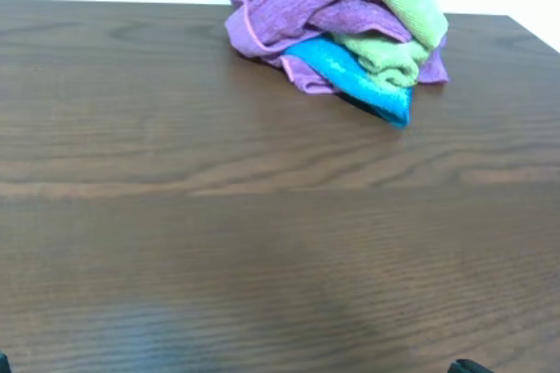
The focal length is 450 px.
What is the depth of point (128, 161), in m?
0.34
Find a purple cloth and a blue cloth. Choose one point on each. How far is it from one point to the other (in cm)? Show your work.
Purple cloth: pixel (284, 15), depth ≈ 41.8 cm
Blue cloth: pixel (320, 52), depth ≈ 42.1 cm
Difference in the image plane ≈ 4.8 cm
Depth difference = 42.1 - 41.8 = 0.3 cm
Distance = √(difference in the image plane² + depth difference²) = √(4.8² + 0.3²) = 4.8 cm
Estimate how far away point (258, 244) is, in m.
0.30
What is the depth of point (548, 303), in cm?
28.7
